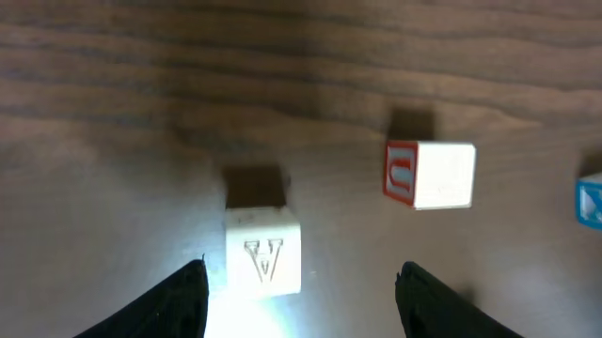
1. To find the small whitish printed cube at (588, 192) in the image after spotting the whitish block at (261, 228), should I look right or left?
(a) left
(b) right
(b) right
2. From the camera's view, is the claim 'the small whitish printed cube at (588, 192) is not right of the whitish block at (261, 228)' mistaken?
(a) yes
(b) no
(a) yes
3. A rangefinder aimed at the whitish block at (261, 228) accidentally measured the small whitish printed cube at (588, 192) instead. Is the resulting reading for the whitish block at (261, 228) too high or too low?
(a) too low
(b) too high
(b) too high
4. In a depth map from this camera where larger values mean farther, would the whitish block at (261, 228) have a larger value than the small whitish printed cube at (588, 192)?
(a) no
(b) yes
(a) no
